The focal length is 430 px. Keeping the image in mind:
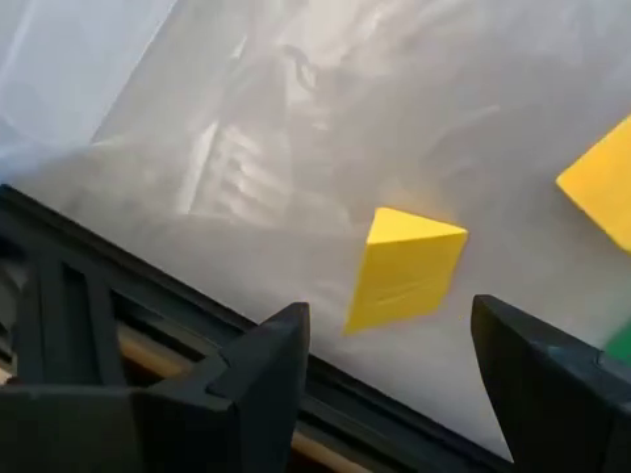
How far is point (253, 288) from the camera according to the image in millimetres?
164

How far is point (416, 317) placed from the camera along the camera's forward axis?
15.2cm

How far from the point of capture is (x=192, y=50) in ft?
0.435

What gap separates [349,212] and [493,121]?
0.170 ft

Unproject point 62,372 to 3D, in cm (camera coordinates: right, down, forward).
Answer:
(-7.0, 3.8, 12.0)

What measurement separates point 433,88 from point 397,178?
28mm

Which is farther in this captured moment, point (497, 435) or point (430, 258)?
point (497, 435)

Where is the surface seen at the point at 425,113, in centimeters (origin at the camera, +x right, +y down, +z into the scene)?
(3.2, -3.6, 12.2)

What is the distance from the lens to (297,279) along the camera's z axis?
0.519 feet

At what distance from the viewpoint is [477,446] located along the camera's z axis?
166 millimetres

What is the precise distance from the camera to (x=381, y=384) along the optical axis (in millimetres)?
167

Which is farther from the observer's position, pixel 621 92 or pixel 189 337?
pixel 189 337

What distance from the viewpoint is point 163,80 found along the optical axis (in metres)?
0.139

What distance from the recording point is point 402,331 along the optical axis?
15.6cm

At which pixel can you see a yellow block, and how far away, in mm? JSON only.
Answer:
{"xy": [402, 267], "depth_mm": 120}

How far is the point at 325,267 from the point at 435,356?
5.4cm

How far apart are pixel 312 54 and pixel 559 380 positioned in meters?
0.104

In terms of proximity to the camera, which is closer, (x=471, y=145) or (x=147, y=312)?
(x=471, y=145)
